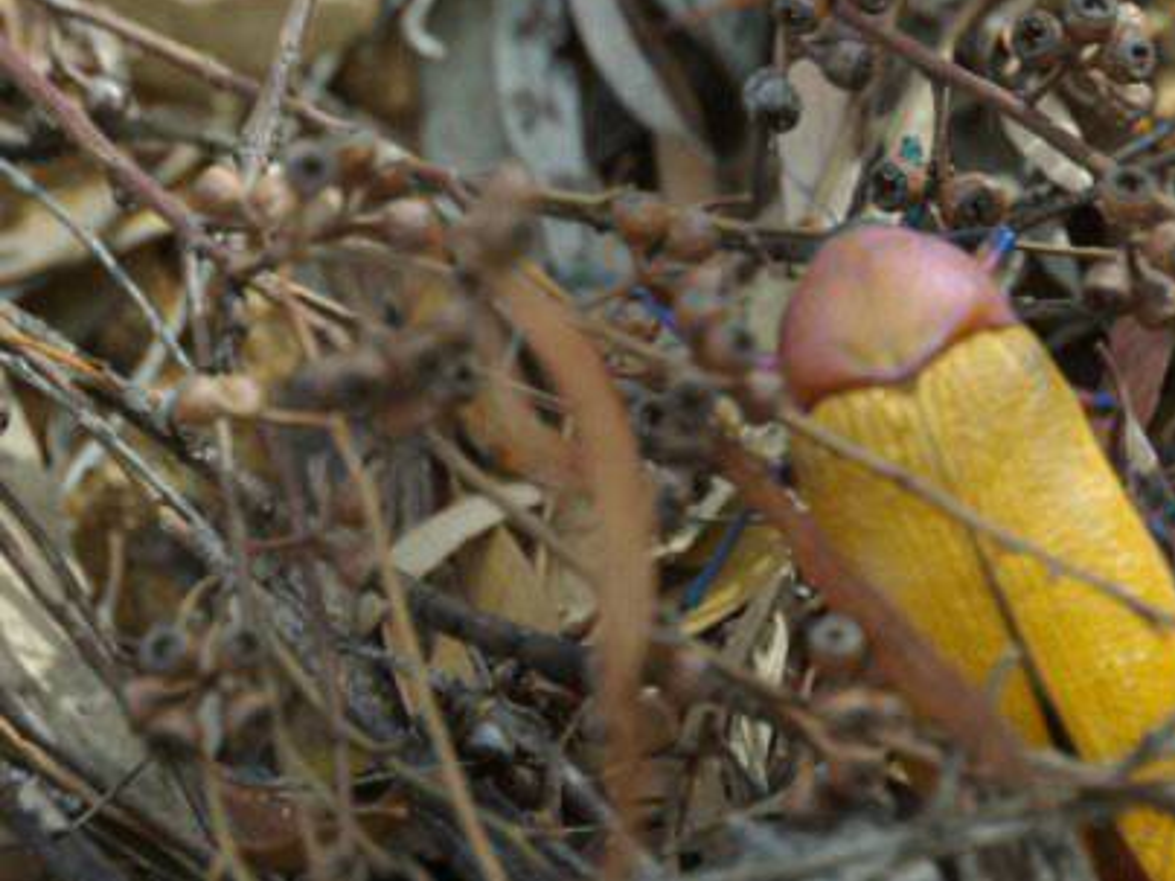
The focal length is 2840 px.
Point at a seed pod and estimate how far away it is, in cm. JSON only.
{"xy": [498, 222], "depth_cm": 16.4}
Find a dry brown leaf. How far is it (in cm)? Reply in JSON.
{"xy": [609, 501], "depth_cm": 16.8}
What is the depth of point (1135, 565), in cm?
19.4
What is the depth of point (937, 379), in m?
0.197
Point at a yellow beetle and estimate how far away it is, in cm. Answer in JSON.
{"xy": [1013, 472], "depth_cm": 19.5}
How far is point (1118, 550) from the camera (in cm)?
19.3
